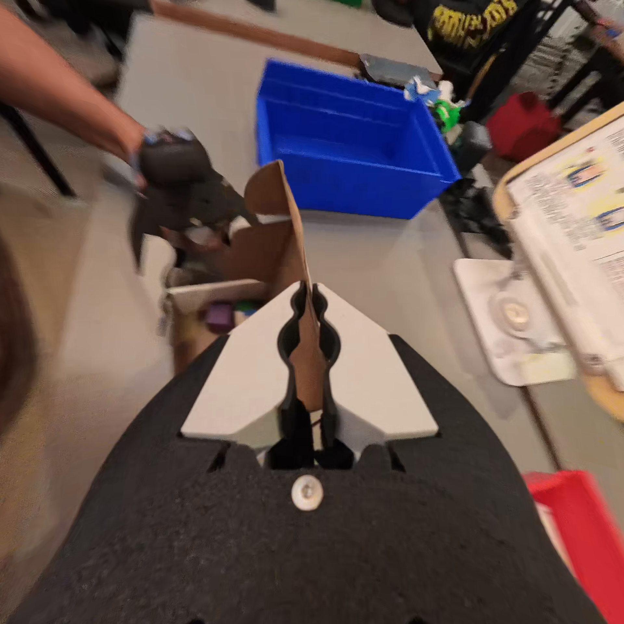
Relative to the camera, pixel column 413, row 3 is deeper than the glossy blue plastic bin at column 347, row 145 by thirty-one centimetres.
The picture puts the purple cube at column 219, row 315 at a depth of twenty-nine centimetres.
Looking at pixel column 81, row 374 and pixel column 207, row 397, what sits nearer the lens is pixel column 207, row 397.
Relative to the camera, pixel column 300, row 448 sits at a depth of twenty-five centimetres.
